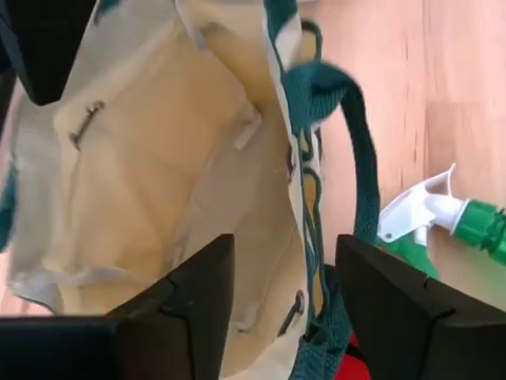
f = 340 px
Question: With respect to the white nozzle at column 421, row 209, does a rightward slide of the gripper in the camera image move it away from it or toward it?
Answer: toward it

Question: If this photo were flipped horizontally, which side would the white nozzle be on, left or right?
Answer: left

